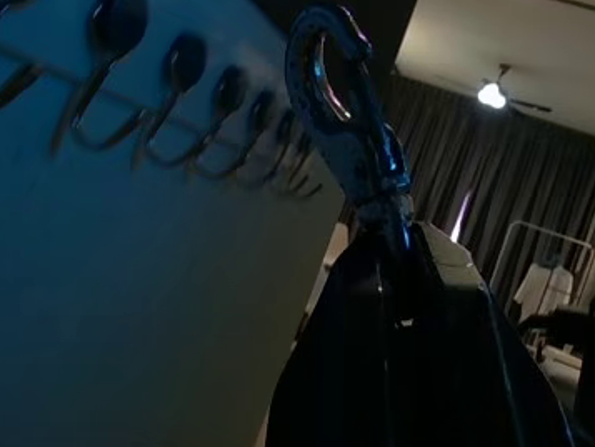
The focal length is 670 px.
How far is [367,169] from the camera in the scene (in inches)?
3.93

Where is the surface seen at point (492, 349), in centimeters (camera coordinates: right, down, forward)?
(2.2, 1.4, 7.4)

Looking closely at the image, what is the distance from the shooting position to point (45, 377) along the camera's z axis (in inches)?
5.14

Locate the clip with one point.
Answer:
(347, 129)

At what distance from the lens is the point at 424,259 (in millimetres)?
89

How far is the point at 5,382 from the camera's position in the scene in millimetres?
120

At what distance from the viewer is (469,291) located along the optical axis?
0.081 metres

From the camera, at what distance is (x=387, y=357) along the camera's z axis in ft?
0.256

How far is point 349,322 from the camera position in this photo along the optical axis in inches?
3.21

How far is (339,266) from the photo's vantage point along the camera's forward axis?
9.3cm
